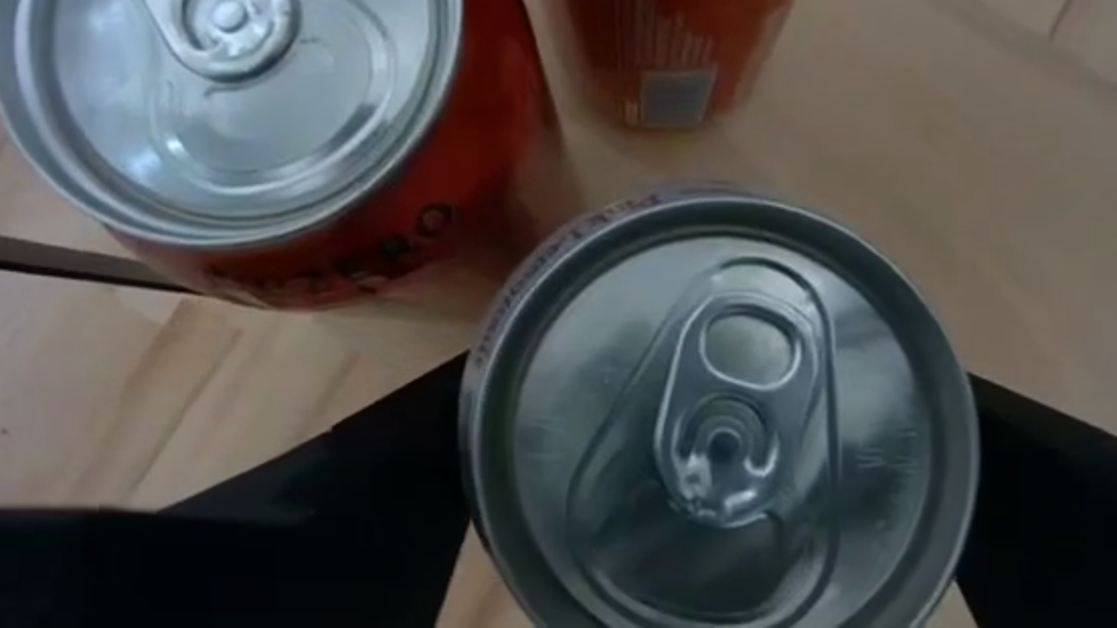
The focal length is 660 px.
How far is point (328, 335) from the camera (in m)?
0.23
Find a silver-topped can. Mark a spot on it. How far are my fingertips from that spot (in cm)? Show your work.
Where the fingertips would meet: pixel (698, 384), depth ≈ 11.0 cm
Silver-topped can: pixel (721, 444), depth ≈ 7.7 cm
Forward = object depth − fingertip depth = 7.7 − 11.0 = -3.3 cm
Right of the fingertips ≈ 0.0 cm
Down from the fingertips ≈ 0.1 cm
Total distance = √(forward² + right² + down²) = √((-3.3)² + 0.0² + 0.1²) = 3.3 cm
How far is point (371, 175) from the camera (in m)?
0.07
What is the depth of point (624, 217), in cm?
8.0
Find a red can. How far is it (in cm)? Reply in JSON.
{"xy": [334, 108], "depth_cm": 6.7}
